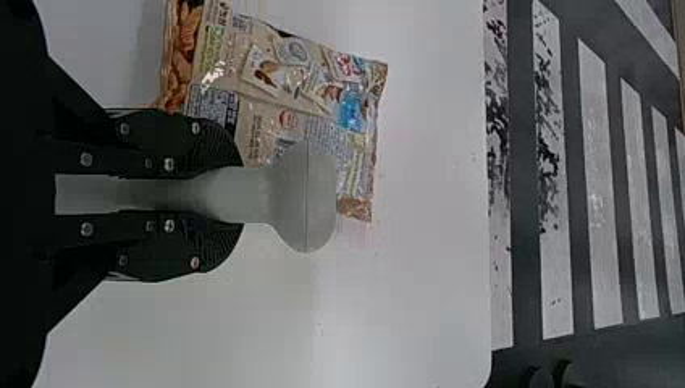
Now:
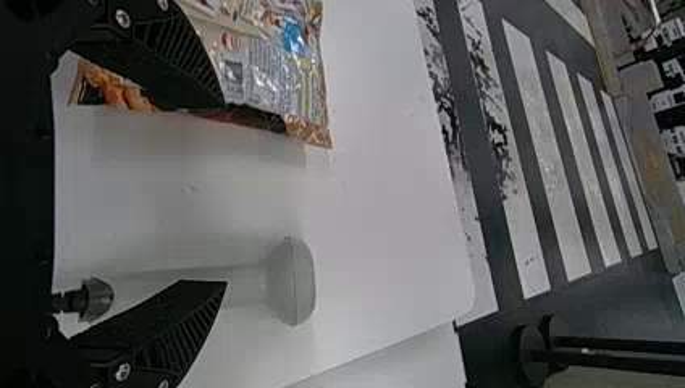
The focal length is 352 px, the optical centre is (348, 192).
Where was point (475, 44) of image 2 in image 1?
[543, 64]
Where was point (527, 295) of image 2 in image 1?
[547, 335]
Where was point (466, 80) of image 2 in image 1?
[525, 101]
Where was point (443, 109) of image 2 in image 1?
[495, 130]
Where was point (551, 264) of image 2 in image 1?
[579, 307]
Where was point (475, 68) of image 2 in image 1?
[538, 90]
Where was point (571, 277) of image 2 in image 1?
[598, 324]
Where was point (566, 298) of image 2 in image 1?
[588, 345]
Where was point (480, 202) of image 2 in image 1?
[516, 232]
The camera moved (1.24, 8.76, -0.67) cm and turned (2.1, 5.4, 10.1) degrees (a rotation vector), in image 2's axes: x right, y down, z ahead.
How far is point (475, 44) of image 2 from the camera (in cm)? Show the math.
Same point in image 1: (543, 64)
Lens distortion: small
Corrected for the turn = (543, 64) rotated by (-2.1, -5.4, -10.1) degrees = (477, 56)
Parallax in y = 56 - 44 = 12 px
Pixels from centre = 56 - 192 = -136 px
Depth = (focal length · move down - pixels from centre · move ahead) / parallax = (352 · 8.76 - (-136) · (-0.67)) / 12 = (3083.52 - 91.12) / 12 = 2992.4 / 12 = 249.4 cm
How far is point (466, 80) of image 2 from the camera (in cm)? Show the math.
Same point in image 1: (525, 101)
Lens distortion: small
Corrected for the turn = (525, 101) rotated by (-2.1, -5.4, -10.1) degrees = (467, 93)
Parallax in y = 93 - 80 = 13 px
Pixels from centre = 93 - 192 = -99 px
Depth = (focal length · move down - pixels from centre · move ahead) / parallax = (352 · 8.76 - (-99) · (-0.67)) / 13 = (3083.52 - 66.33) / 13 = 3017.19 / 13 = 232.1 cm
